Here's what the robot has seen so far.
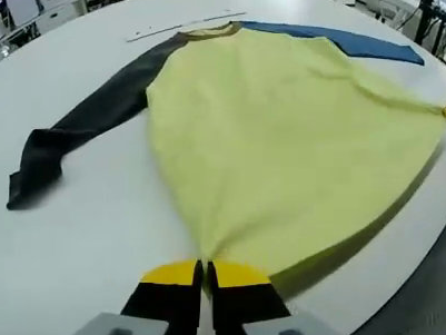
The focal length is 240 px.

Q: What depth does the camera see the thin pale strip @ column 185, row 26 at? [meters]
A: About 0.447 m
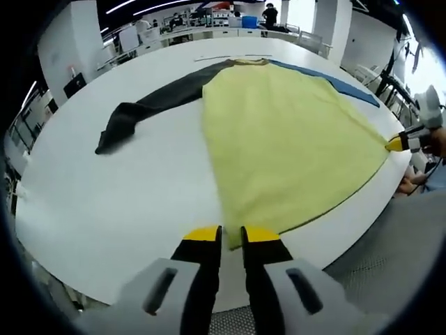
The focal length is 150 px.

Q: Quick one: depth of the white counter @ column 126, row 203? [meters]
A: About 0.140 m
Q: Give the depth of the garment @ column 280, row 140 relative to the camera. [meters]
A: About 0.183 m
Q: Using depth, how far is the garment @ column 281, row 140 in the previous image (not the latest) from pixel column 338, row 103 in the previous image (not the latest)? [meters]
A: About 0.103 m
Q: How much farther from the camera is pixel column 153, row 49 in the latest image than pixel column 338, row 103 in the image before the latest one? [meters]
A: 1.187 m
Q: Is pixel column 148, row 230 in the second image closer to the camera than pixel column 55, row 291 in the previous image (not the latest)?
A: Yes
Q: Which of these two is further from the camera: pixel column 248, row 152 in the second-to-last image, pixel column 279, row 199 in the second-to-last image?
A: Pixel column 248, row 152 in the second-to-last image
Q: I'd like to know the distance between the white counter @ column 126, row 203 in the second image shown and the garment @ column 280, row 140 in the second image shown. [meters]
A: About 0.210 m
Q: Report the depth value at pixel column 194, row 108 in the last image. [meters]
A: About 0.230 m
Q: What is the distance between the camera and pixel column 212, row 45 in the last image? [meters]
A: About 0.552 m
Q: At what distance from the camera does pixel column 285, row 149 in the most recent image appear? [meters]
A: About 0.175 m
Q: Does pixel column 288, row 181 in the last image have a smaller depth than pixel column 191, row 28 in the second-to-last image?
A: Yes
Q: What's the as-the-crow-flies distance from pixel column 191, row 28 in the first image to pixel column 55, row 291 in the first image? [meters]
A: About 0.509 m
